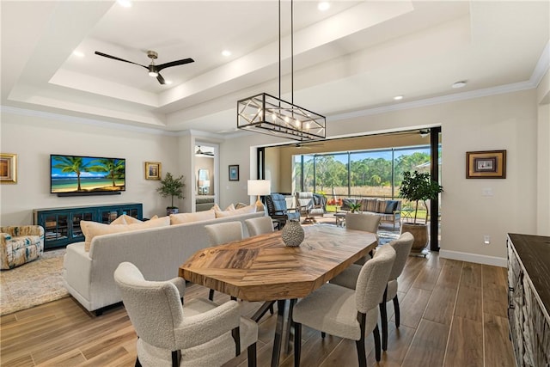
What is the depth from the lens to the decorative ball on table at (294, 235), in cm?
223.0
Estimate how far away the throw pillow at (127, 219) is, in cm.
287.9
